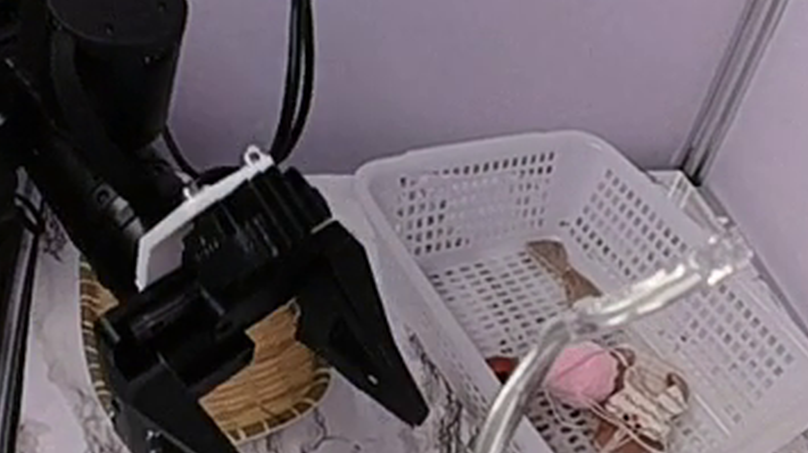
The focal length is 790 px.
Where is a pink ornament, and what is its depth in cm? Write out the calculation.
Position in the image: (581, 379)
Edge pixels: (569, 405), (598, 346)
Span in the image = sqrt((598 - 569)^2 + (405 - 346)^2) = 66 px
Actual span: about 5.0 cm
Depth = focal length * actual span / span in the image = 790 * 5.0 / 66 = 59.8 cm
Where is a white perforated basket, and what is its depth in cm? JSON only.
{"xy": [456, 210], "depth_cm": 68.8}
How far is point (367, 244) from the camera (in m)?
0.695
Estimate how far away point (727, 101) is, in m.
0.890
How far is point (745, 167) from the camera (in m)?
0.870
